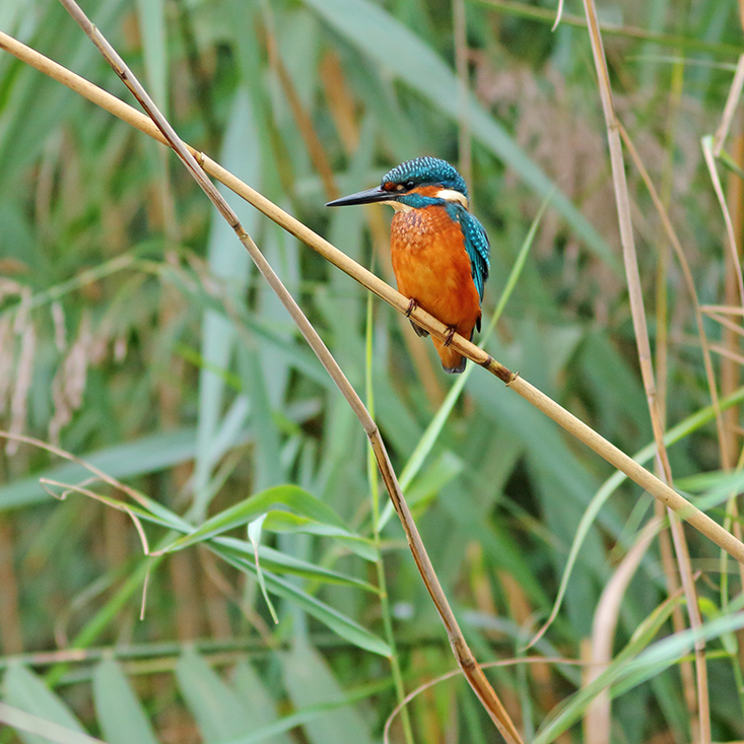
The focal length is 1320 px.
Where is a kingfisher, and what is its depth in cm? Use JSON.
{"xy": [434, 248], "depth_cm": 83.9}
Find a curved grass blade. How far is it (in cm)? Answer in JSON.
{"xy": [463, 379], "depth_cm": 73.3}
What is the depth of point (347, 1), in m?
0.993
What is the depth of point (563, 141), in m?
1.098
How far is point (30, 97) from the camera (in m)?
1.053
